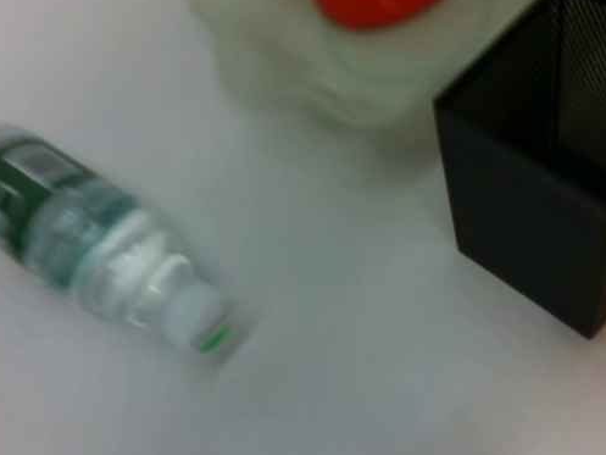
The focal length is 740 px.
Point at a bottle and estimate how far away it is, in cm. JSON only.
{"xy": [90, 248], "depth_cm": 33.5}
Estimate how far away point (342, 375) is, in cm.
33.0
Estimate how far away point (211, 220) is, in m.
0.390
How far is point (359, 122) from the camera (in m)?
0.387
